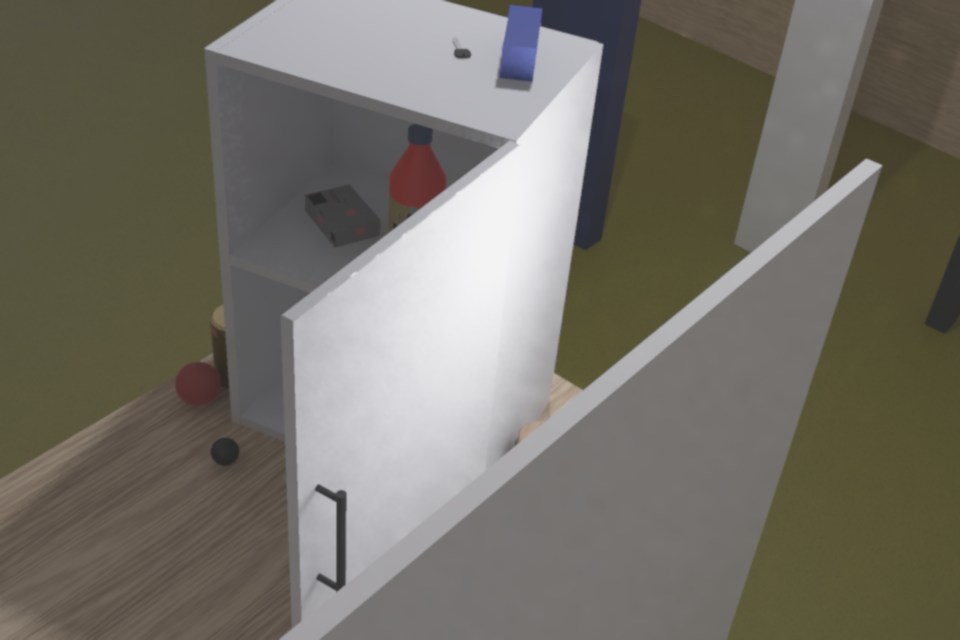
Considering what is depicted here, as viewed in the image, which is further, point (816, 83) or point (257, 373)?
point (816, 83)

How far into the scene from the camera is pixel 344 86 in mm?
1368

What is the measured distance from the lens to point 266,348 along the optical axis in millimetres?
1781

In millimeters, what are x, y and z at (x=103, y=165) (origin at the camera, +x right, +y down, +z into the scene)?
(-1191, -489, 3848)

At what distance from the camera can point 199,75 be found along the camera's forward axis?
434.9 centimetres

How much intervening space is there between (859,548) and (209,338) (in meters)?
1.72

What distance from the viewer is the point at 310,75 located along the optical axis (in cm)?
138.2

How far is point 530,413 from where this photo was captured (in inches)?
70.04

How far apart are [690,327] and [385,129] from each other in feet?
2.34

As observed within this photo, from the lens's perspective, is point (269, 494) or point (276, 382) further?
point (276, 382)

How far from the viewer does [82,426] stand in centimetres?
294.8

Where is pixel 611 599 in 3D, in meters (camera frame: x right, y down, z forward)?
(0.146, 0.310, 1.350)

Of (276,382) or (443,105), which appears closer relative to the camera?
(443,105)

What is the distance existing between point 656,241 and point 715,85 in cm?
111.0

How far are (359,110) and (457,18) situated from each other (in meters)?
0.25

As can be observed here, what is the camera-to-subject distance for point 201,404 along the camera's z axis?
1.79 meters

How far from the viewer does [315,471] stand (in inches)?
46.74

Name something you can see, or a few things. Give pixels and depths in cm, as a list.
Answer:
- box (342, 215): 163.4 cm
